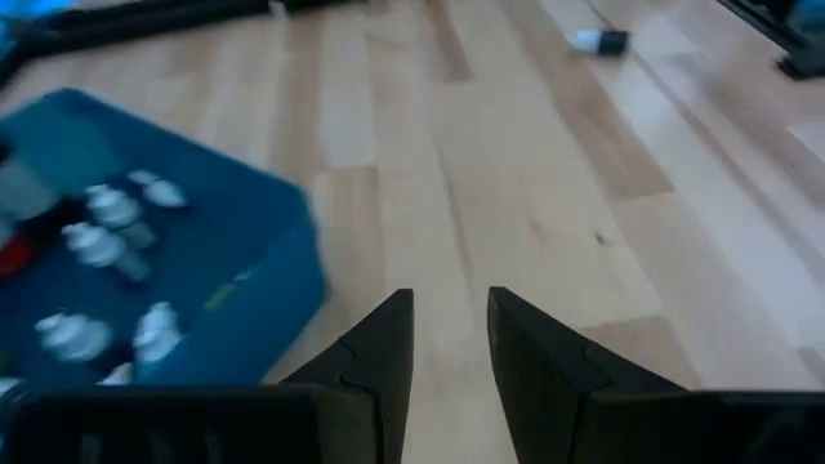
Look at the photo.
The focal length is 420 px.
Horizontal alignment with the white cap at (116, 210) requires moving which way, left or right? left
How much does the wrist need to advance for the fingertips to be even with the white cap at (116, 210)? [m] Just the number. 0.145
